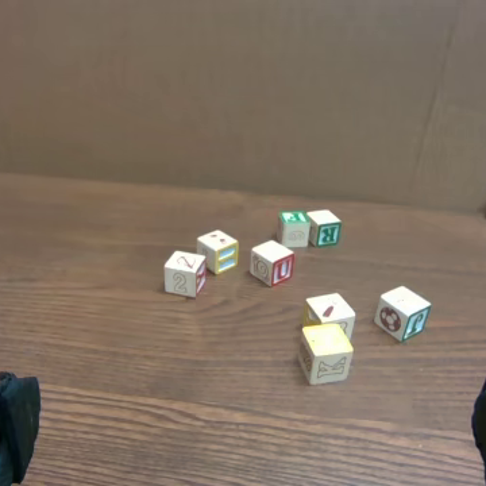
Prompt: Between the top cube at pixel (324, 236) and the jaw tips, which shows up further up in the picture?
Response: The top cube at pixel (324, 236)

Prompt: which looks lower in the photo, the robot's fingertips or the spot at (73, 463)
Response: The spot at (73, 463)

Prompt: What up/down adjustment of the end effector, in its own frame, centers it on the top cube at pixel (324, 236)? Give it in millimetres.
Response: down: 138

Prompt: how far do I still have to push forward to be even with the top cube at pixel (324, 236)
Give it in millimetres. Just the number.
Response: 376

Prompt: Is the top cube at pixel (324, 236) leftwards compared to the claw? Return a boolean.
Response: False

